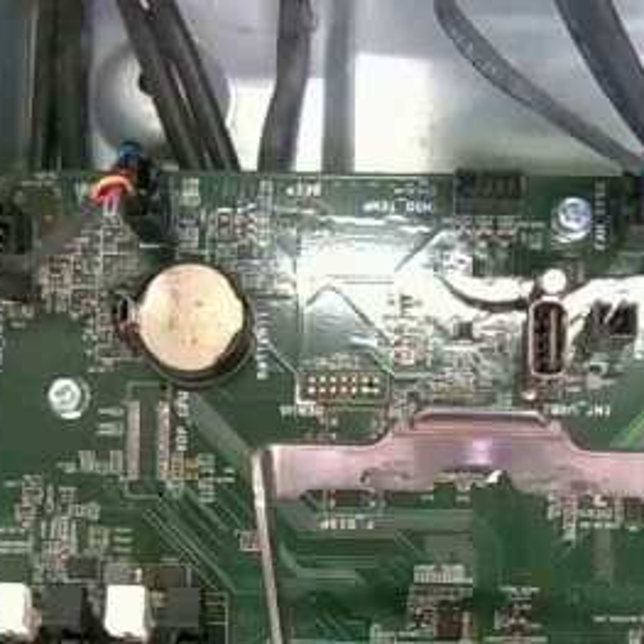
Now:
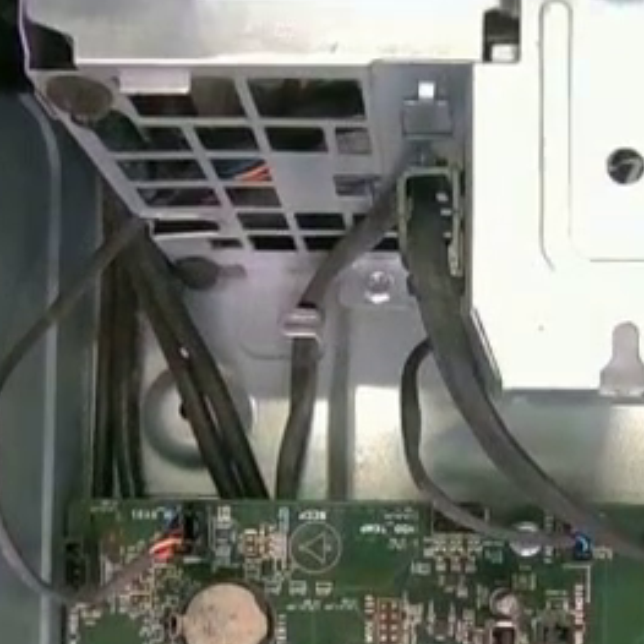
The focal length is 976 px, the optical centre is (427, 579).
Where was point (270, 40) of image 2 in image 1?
out of view
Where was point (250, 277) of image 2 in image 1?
out of view
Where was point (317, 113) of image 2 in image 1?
out of view
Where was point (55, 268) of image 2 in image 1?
out of view
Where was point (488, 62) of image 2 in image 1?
out of view
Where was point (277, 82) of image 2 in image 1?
out of view
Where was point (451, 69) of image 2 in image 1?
out of view
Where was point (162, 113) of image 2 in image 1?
out of view
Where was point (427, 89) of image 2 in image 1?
out of view
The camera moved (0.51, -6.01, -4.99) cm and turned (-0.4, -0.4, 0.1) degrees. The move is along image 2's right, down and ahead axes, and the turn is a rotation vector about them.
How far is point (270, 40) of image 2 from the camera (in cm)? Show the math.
Same point in image 1: out of view, so can't triangulate
Depth ≈ 15.6 cm
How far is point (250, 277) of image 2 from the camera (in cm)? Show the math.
Same point in image 1: out of view, so can't triangulate
Depth ≈ 25.2 cm
